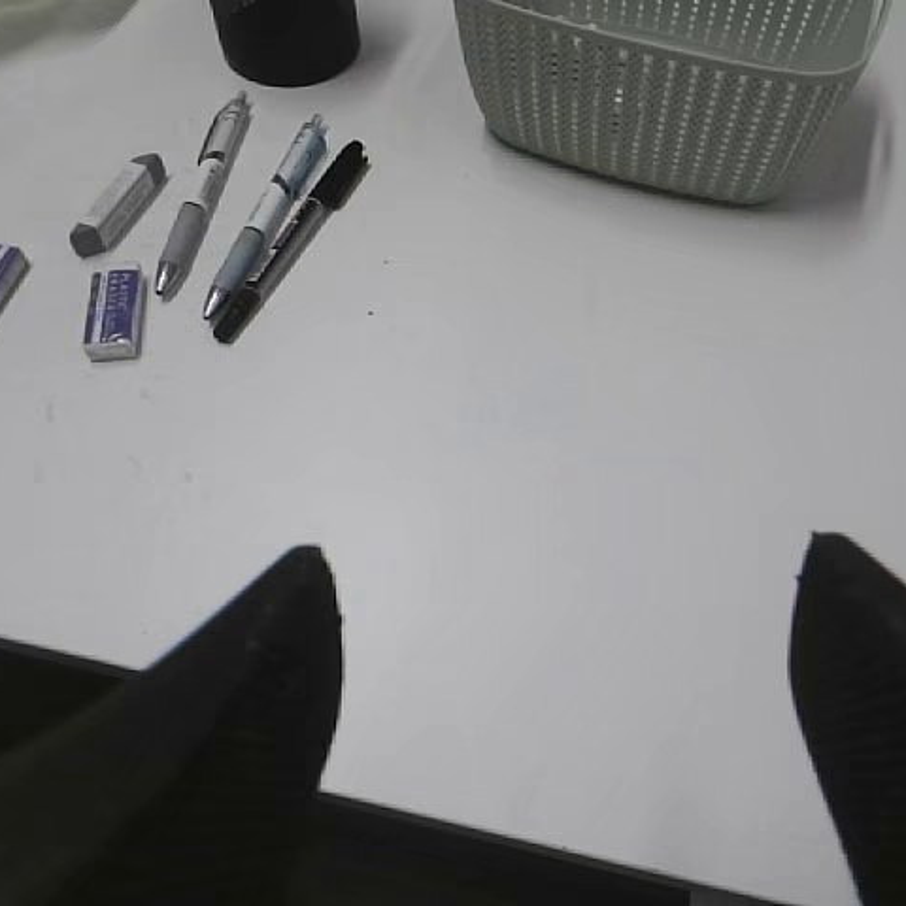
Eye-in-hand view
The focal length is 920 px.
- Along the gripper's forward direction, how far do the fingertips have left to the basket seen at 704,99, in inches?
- 13.7 inches
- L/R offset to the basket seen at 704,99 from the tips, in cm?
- 6.8 centimeters to the right
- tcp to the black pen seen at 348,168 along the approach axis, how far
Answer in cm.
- 39.1 centimeters
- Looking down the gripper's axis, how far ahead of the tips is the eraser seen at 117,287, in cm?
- 31.1 centimeters
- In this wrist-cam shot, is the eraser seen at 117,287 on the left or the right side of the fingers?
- left
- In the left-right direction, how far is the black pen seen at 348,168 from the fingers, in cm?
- 10.8 centimeters to the left
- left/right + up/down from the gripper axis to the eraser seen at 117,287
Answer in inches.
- 7.8 inches to the left / 1.8 inches down
